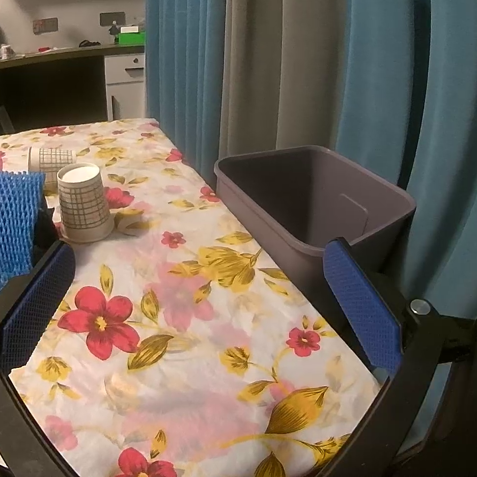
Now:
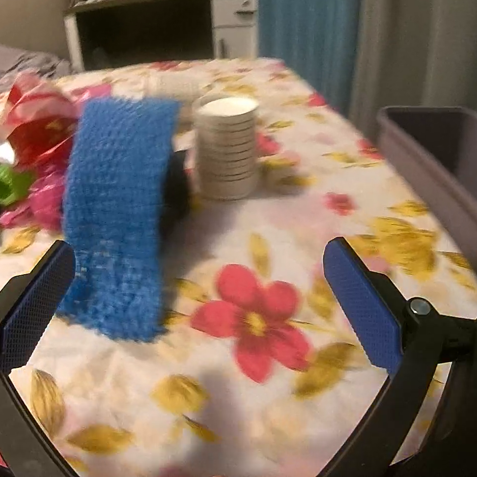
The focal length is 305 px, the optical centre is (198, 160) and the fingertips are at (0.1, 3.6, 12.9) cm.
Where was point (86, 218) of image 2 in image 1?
out of view
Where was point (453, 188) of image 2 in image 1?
[265, 220]
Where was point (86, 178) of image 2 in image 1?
out of view
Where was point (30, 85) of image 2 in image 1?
out of view
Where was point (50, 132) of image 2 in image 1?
out of view
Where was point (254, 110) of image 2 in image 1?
[100, 174]
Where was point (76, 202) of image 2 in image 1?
out of view
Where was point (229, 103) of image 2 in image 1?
[82, 171]
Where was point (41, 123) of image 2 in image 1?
out of view
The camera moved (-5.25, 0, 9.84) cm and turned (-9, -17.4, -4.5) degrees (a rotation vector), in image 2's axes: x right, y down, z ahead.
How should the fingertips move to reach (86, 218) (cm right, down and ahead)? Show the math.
In image 1: out of view, so can't triangulate
Depth by eye ≈ 19.1 cm
Right of the camera ≈ -7.4 cm
Down from the camera ≈ 3.9 cm
Offset = (right, down, depth) − fingertips = (-7.4, 3.9, 19.1) − (0.1, 3.6, 12.9) = (-7.5, 0.3, 6.2) cm
Between the fingers? no
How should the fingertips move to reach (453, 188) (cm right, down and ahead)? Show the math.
In image 1: (265, 220)
Lens distortion: too large to triangulate
Depth by eye ≈ 18.6 cm
Right of the camera ≈ 21.2 cm
Down from the camera ≈ 2.4 cm
Offset = (right, down, depth) − fingertips = (21.2, 2.4, 18.6) − (0.1, 3.6, 12.9) = (21.1, -1.2, 5.7) cm
Between the fingers? no
